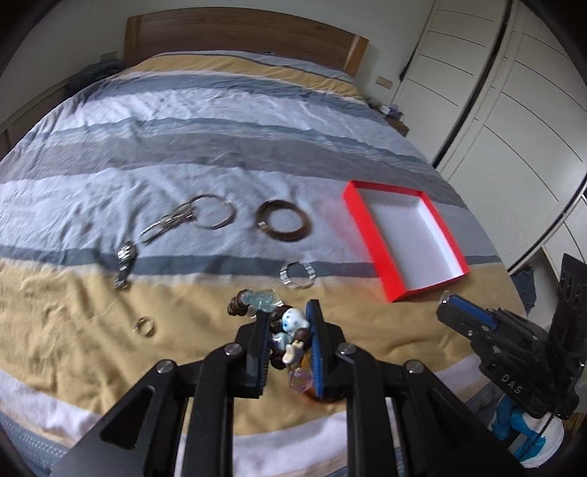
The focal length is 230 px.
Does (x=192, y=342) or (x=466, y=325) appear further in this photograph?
(x=192, y=342)

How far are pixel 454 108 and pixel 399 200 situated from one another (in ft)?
4.663

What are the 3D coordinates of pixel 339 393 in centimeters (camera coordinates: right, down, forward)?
(1.7, 5.0, 6.3)

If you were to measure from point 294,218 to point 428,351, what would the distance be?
0.275 m

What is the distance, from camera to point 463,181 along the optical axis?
1105 mm

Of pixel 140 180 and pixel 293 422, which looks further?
pixel 140 180

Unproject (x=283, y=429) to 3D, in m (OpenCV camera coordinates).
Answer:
(-0.006, 0.168, 0.157)

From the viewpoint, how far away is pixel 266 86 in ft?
2.737

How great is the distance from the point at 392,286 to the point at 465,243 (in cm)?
33.5

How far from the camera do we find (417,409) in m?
0.042

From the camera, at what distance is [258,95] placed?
712 millimetres

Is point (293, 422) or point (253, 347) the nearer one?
point (253, 347)

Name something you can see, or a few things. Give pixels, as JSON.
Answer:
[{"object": "beaded bracelet", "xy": [283, 330]}]

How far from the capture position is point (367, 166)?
50.6cm

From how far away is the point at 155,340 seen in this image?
0.175 metres

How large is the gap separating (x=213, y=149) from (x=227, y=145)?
0.126 ft

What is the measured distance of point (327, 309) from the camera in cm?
25.1

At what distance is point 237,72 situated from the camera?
925 mm
